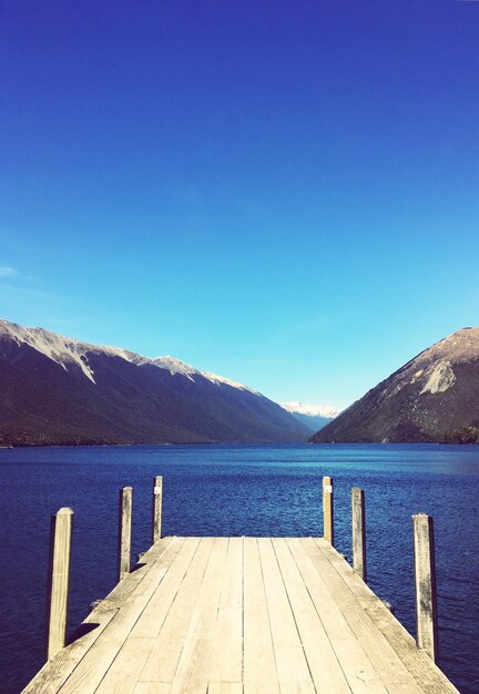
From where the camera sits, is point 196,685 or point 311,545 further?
point 311,545

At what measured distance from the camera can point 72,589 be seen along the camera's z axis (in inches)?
777

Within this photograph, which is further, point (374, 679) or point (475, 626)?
point (475, 626)

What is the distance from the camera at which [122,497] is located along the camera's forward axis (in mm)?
13094

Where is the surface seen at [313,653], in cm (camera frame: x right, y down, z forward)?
(94, 393, 711)

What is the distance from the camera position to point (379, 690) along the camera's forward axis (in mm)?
6109

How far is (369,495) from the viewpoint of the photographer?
54.9 m

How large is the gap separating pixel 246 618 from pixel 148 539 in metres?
21.3

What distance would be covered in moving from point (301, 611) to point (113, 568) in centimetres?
1603

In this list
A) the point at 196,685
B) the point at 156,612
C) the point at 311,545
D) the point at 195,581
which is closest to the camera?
the point at 196,685

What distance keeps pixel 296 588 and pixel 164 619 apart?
290cm

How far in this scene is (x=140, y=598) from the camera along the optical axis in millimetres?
9625

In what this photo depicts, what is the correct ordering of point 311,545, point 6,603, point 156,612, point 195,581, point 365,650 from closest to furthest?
1. point 365,650
2. point 156,612
3. point 195,581
4. point 311,545
5. point 6,603

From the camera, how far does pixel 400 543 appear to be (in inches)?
1100

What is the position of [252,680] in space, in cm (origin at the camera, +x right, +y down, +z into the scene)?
(15, 380, 634)

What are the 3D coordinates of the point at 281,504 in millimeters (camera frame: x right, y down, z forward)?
(3270, 12425, 43688)

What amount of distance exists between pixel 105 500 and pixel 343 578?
4182cm

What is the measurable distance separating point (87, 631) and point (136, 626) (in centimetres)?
70

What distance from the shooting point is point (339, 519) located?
3525 cm

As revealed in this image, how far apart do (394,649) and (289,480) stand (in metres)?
66.2

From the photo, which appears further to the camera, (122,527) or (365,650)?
(122,527)

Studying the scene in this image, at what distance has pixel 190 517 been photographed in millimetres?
37656

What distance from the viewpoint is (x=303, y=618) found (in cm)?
855
